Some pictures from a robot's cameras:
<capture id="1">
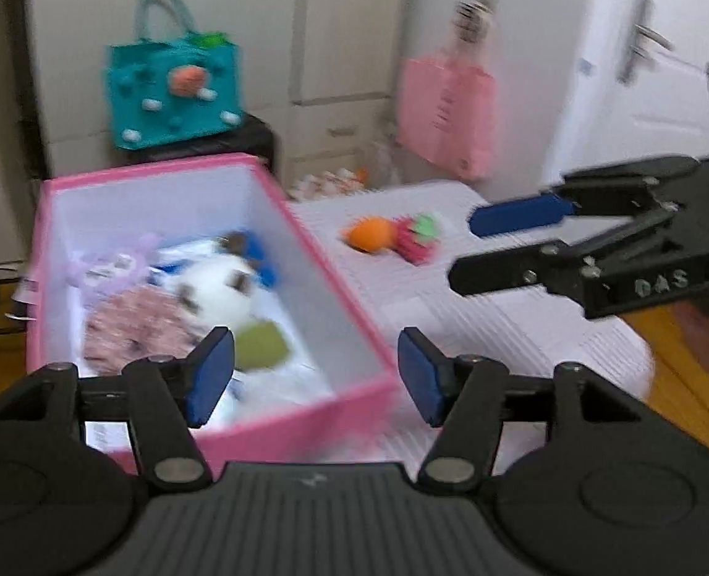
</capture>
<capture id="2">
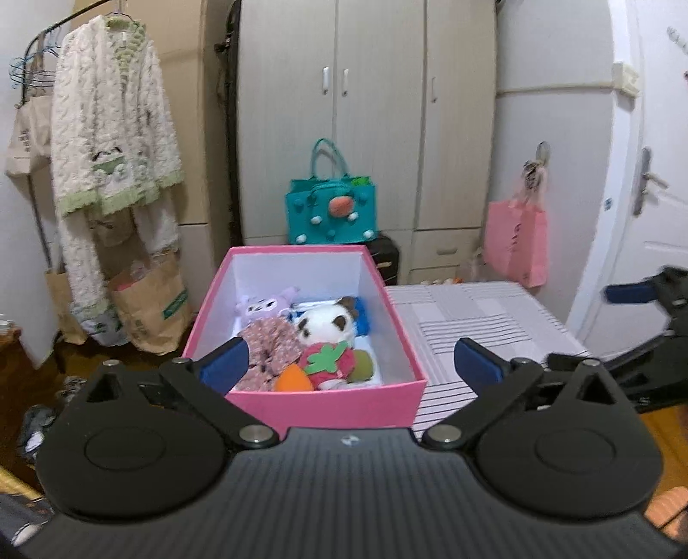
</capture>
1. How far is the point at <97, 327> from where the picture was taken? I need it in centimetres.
approximately 96.0 centimeters
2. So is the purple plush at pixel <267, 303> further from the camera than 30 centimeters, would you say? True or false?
true
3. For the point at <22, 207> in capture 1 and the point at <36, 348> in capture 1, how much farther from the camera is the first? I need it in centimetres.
approximately 88.4 centimeters
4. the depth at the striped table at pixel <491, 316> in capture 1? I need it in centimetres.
approximately 47.1 centimeters
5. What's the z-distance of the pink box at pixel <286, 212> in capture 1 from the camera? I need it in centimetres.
approximately 37.6 centimeters
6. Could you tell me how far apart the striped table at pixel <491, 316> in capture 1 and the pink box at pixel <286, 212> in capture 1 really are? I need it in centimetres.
approximately 24.1 centimeters
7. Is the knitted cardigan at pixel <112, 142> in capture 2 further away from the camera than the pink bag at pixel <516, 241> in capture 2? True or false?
false
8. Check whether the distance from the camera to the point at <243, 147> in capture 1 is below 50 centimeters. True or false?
false
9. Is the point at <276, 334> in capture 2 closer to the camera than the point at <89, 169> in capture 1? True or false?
true
